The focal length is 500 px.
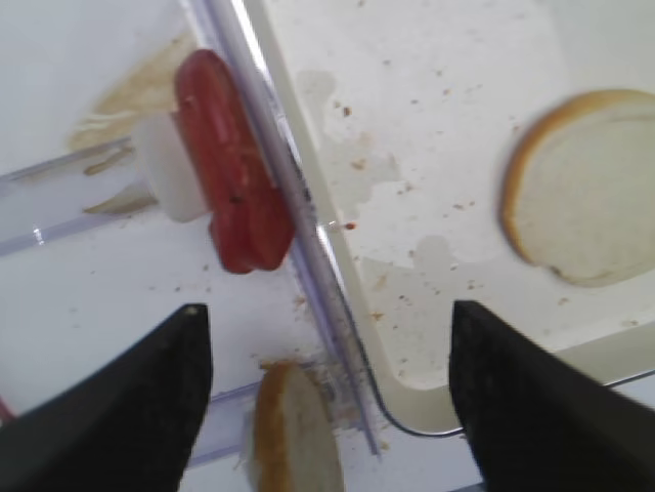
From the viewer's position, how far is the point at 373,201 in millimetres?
237

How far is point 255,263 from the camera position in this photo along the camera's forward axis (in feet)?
0.64

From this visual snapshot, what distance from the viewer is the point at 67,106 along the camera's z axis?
22.0 cm

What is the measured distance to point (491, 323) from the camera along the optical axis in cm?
10.3

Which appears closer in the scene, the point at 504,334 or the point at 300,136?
the point at 504,334

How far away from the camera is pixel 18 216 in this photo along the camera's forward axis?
0.23 m

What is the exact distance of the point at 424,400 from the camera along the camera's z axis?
0.26 m

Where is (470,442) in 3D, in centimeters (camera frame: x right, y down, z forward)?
(3.0, 4.7, 10.8)

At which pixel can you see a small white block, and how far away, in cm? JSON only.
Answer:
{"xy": [175, 179], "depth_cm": 18.5}

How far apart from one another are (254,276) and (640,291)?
19.5 cm

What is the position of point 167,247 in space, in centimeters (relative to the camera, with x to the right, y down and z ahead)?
(-7.7, 1.2, 23.9)

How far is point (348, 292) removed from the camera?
24.7 cm

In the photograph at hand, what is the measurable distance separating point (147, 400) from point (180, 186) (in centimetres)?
11.4

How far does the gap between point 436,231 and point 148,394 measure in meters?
0.18

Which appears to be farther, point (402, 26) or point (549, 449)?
point (402, 26)

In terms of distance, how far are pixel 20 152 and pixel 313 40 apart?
0.14 m

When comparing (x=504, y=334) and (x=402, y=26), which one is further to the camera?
(x=402, y=26)

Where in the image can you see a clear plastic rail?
[61, 205]

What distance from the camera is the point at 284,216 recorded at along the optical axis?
0.21 metres
